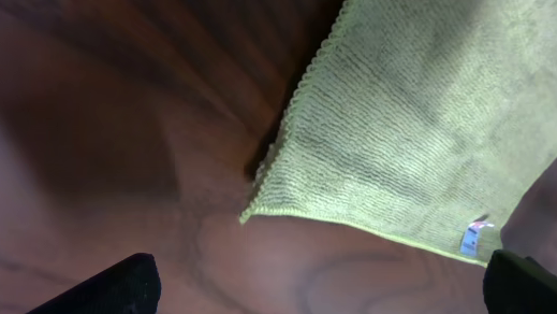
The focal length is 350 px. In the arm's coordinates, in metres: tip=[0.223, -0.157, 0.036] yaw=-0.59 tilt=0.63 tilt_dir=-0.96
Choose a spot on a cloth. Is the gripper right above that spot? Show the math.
Cloth: at (485, 43)
Where the gripper would land: (238, 169)
Gap right in the picture ≈ 0.126 m
Gap up in the picture ≈ 0.022 m
Picture right, in the arm's axes = (cos(yaw), sin(yaw)) = (cos(-0.59), sin(-0.59)) = (0.831, -0.556)
Picture up, in the arm's axes = (-sin(yaw), cos(yaw)) = (0.556, 0.831)
Move = gap right × picture right + gap up × picture up = 0.126 × (0.831, -0.556) + 0.022 × (0.556, 0.831) = (0.117, -0.052) m
Goal = tip + move = (0.223, -0.157) + (0.117, -0.052) = (0.340, -0.209) m
Distance to move = √(0.117² + (-0.052)²) = 0.128 m
Lined up (within 0.02 m)? 0.128 ≥ 0.02, so no
